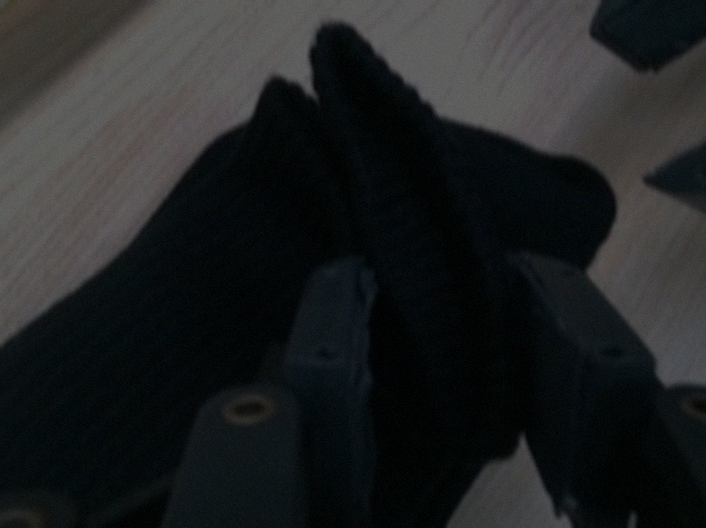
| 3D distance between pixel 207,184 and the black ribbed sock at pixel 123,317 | 3.1 cm |
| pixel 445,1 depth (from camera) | 16.8 cm |
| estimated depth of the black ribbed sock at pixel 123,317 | 9.7 cm |
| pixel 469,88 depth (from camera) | 16.1 cm |
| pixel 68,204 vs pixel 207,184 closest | pixel 207,184 |
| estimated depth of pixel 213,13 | 16.3 cm |
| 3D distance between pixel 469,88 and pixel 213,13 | 6.8 cm |
